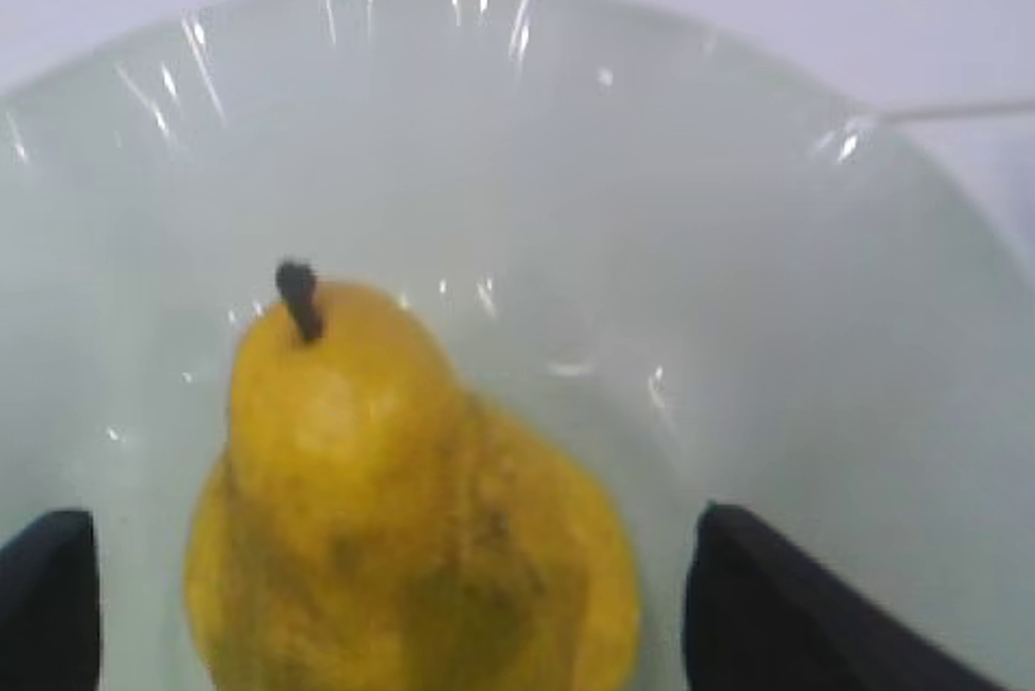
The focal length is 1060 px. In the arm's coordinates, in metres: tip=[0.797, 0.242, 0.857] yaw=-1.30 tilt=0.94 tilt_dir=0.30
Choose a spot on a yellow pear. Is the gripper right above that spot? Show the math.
Yellow pear: pixel (410, 585)
Spot straight below the gripper: (396, 636)
Error right in the picture ≈ 0.002 m
Error up in the picture ≈ 0.006 m
Picture right, in the arm's axes = (cos(yaw), sin(yaw)) = (cos(-1.30), sin(-1.30)) = (0.267, -0.964)
Picture up, in the arm's axes = (-sin(yaw), cos(yaw)) = (0.964, 0.267)
Move = error right × picture right + error up × picture up = 0.002 × (0.267, -0.964) + 0.006 × (0.964, 0.267) = (0.006, 0.000) m
New position = tip + move = (0.797, 0.242) + (0.006, 0.000) = (0.803, 0.242) m
Distance to move = √(0.006² + 0.000²) = 0.006 m
Lined up (within 0.02 m)? 0.006 < 0.02, so yes
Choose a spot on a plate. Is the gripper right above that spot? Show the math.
Plate: pixel (661, 241)
Spot straight below the gripper: (396, 636)
Error right in the picture ≈ 0.052 m
Error up in the picture ≈ 0.086 m
Picture right, in the arm's axes = (cos(yaw), sin(yaw)) = (cos(-1.30), sin(-1.30)) = (0.267, -0.964)
Picture up, in the arm's axes = (-sin(yaw), cos(yaw)) = (0.964, 0.267)
Move = error right × picture right + error up × picture up = 0.052 × (0.267, -0.964) + 0.086 × (0.964, 0.267) = (0.097, -0.027) m
New position = tip + move = (0.797, 0.242) + (0.097, -0.027) = (0.894, 0.215) m
Distance to move = √(0.097² + (-0.027)²) = 0.101 m
Lined up (within 0.02 m)? 0.101 ≥ 0.02, so no
